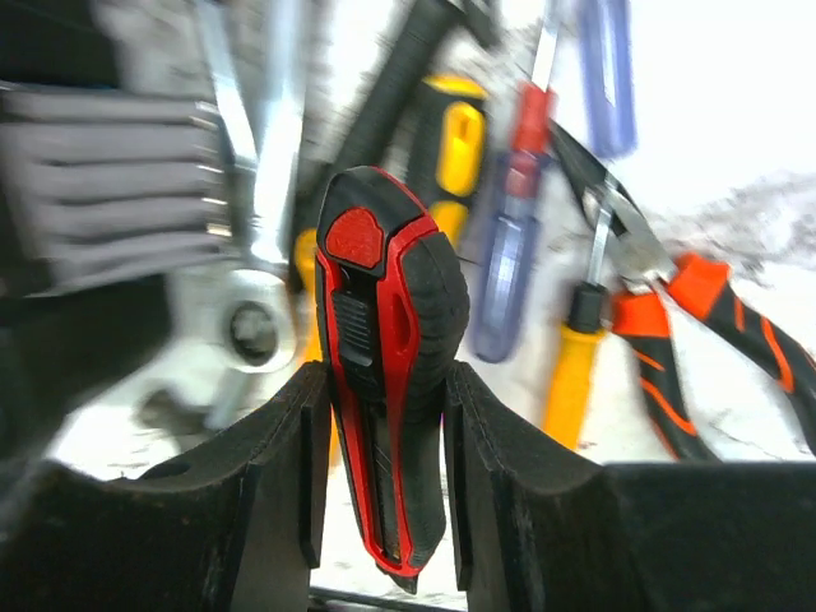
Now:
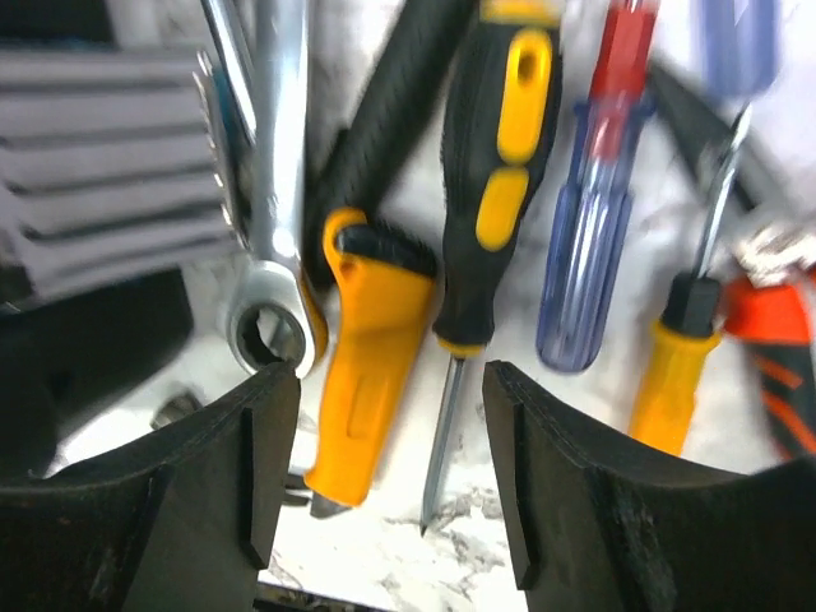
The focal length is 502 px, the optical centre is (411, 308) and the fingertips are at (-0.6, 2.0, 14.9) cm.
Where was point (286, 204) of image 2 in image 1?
[272, 222]
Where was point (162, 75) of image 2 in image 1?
[170, 117]
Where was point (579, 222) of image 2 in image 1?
[504, 244]
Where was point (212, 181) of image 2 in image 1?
[203, 203]
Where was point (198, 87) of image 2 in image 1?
[199, 126]
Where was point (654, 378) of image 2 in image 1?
[559, 367]
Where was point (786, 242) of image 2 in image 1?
[649, 261]
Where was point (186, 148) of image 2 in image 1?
[185, 175]
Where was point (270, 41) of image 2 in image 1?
[268, 91]
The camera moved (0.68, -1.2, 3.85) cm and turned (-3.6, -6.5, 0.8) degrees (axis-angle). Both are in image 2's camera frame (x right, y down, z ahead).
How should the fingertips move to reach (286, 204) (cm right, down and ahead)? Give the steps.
In image 1: (272, 222)
Lens distortion: small
Without the rotation = (272, 222) rotated by (3.6, 6.5, -0.8) degrees = (329, 193)
Disparity in x = 329 - 286 = 43 px
Pixels from centre = 329 - 411 = -82 px
Depth = (focal length * move right - pixels from centre * move ahead) / disparity = (502 * 0.68 - (-82) * 3.85) / 43 = (341.36 - (-315.7)) / 43 = 657.06 / 43 = 15.3 cm
Right of the camera = (x - centre x) * depth / focal length = (286 - 411) * 15.3 / 502 = -3.8 cm
Down from the camera = (y - centre y) * depth / focal length = (204 - 308) * 15.3 / 502 = -3.2 cm
From the fingertips = (right, down, depth) - fingertips = (-3.8, -3.2, 15.3) - (-0.6, 2.0, 14.9) = (-3.2, -5.2, 0.4) cm
Is that point where the fingertips would close? no
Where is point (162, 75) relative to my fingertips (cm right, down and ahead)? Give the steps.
In image 1: (170, 117)
Lens distortion: small
Without the rotation = (170, 117) rotated by (3.6, 6.5, -0.8) degrees = (229, 93)
Disparity in x = 229 - 162 = 67 px
Pixels from centre = 229 - 411 = -182 px
Depth = (focal length * move right - pixels from centre * move ahead) / disparity = (502 * 0.68 - (-182) * 3.85) / 67 = (341.36 - (-700.7)) / 67 = 1042.06 / 67 = 15.6 cm
Right of the camera ≈ -7.9 cm
Down from the camera ≈ -7.3 cm
From the fingertips = (right, down, depth) - fingertips = (-7.9, -7.3, 15.6) - (-0.6, 2.0, 14.9) = (-7.3, -9.3, 0.7) cm
Is that point where the fingertips would close? no
